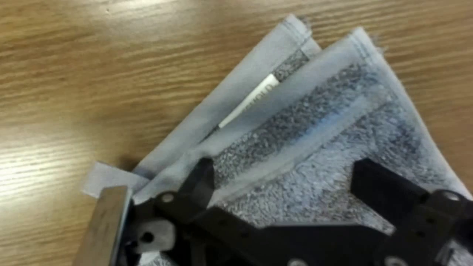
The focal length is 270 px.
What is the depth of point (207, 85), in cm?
15.9
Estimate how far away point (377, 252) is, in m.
0.073
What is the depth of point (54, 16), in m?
0.149
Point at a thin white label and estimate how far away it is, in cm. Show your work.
Position in the image: (251, 99)
Edge pixels: (226, 116), (276, 77)
Span in pixels = sqrt((276 - 226)**2 + (116 - 77)**2) = 63 px
True span ~ 3.5 cm
Distance = focal length * true span / span in pixels = 270 * 3.5 / 63 = 15.0 cm
